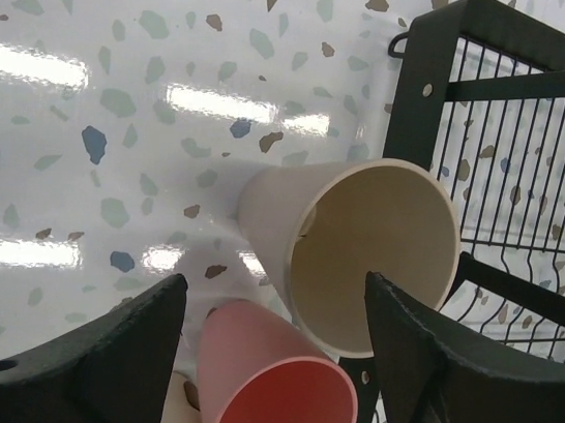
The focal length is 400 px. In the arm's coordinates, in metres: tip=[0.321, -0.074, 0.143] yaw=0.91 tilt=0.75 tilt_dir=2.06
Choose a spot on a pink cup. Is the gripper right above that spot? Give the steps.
Pink cup: at (276, 399)
Going straight down, the gripper lands at: (211, 216)
Error right in the picture ~ 0.029 m
Error up in the picture ~ -0.111 m
Picture right, in the arm's axes = (cos(yaw), sin(yaw)) = (cos(0.91), sin(0.91)) = (0.614, 0.790)
Picture up, in the arm's axes = (-sin(yaw), cos(yaw)) = (-0.790, 0.614)
Move = error right * picture right + error up * picture up = 0.029 * (0.614, 0.790) + (-0.111) * (-0.790, 0.614) = (0.105, -0.045) m
New position = tip + move = (0.321, -0.074) + (0.105, -0.045) = (0.426, -0.119) m
Distance to move = sqrt(0.105**2 + (-0.045)**2) = 0.114 m
Lined up (within 0.02 m)? 0.114 >= 0.02, so no
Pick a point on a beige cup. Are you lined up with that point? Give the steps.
Beige cup: at (323, 224)
Going straight down, the gripper lands at: (211, 216)
Error right in the picture ~ 0.074 m
Error up in the picture ~ -0.007 m
Picture right, in the arm's axes = (cos(yaw), sin(yaw)) = (cos(0.91), sin(0.91)) = (0.614, 0.790)
Picture up, in the arm's axes = (-sin(yaw), cos(yaw)) = (-0.790, 0.614)
Move = error right * picture right + error up * picture up = 0.074 * (0.614, 0.790) + (-0.007) * (-0.790, 0.614) = (0.051, 0.054) m
New position = tip + move = (0.321, -0.074) + (0.051, 0.054) = (0.372, -0.020) m
Distance to move = sqrt(0.051**2 + 0.054**2) = 0.074 m
Lined up (within 0.02 m)? 0.074 >= 0.02, so no
